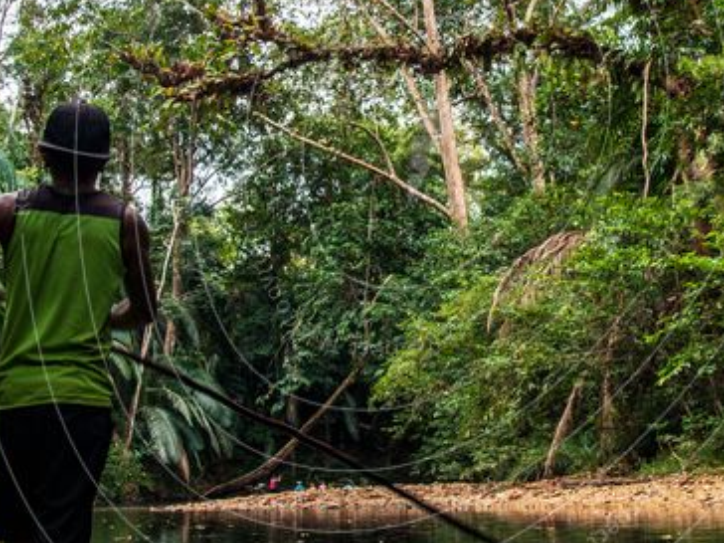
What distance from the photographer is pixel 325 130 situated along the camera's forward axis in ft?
46.2

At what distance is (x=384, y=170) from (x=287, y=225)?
18.8ft

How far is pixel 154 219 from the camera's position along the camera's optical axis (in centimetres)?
795

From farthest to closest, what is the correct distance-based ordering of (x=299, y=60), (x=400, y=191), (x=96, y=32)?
(x=400, y=191), (x=299, y=60), (x=96, y=32)

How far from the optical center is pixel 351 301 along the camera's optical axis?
13.4 metres

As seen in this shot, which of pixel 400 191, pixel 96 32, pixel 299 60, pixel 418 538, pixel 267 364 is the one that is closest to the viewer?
pixel 96 32

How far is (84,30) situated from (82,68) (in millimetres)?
235

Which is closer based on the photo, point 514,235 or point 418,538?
point 418,538

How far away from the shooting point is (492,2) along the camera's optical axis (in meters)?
14.7

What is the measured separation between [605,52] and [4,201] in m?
9.45

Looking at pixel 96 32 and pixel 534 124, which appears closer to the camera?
pixel 96 32

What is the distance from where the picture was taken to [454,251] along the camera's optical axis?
14.6m

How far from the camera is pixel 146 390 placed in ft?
54.1

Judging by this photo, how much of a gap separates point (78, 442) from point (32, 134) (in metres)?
2.90

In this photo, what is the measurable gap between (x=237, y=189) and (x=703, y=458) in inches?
196

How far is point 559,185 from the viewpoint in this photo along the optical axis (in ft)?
46.6

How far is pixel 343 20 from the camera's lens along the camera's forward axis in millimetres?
14978

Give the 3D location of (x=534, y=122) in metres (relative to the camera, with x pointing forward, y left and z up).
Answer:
(16.08, -2.25, 1.95)

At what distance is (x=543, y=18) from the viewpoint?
1418 centimetres

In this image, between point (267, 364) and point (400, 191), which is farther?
point (400, 191)

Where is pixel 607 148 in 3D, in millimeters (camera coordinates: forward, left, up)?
(13115, -2623, 1315)

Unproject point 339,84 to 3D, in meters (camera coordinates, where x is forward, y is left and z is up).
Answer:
(13.84, 0.25, 2.09)

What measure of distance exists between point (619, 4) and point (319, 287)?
4056mm
